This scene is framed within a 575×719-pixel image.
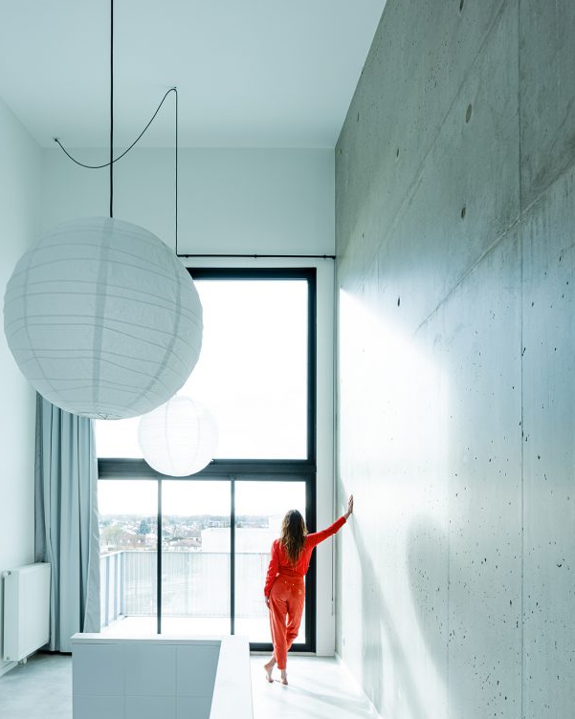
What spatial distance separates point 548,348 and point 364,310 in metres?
3.30

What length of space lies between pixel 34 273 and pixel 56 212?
5.17 meters

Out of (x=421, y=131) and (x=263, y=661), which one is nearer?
(x=421, y=131)

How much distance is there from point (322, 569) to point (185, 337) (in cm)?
480

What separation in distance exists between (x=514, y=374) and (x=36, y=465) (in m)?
5.38

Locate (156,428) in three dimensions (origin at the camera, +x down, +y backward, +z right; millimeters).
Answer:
(474, -6076, -896)

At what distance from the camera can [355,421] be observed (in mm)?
5818

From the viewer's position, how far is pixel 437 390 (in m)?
3.38

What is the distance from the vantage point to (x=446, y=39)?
131 inches

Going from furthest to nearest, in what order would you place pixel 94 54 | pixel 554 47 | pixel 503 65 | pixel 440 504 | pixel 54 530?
pixel 54 530 > pixel 94 54 > pixel 440 504 > pixel 503 65 > pixel 554 47

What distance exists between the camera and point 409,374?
3961 millimetres

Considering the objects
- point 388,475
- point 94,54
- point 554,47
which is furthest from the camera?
point 94,54

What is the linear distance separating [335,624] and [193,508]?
4.66ft

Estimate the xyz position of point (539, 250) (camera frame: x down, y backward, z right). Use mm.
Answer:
(-275, -2258, 638)

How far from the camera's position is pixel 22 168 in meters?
6.81

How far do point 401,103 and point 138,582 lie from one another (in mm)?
4502

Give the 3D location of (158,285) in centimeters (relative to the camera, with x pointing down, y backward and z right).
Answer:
(-20, -238, -35)

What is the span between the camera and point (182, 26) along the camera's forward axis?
5214mm

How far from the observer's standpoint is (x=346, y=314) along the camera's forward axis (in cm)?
642

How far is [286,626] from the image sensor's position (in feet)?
18.7

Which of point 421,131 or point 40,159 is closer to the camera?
point 421,131

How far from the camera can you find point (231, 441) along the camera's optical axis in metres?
7.12

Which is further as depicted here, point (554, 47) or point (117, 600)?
point (117, 600)
